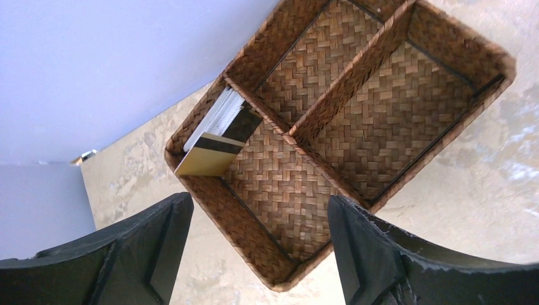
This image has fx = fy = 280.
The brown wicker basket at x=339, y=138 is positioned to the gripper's right.
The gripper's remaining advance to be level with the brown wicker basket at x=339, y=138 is 0.133 meters.
